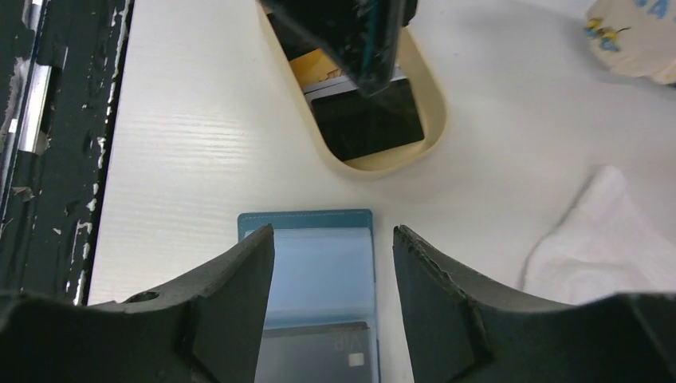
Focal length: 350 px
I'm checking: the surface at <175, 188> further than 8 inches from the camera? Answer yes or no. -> Yes
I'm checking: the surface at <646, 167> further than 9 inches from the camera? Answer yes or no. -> Yes
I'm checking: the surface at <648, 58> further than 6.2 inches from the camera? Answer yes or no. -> Yes
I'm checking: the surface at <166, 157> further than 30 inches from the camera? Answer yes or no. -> No
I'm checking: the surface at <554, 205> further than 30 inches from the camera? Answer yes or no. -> No
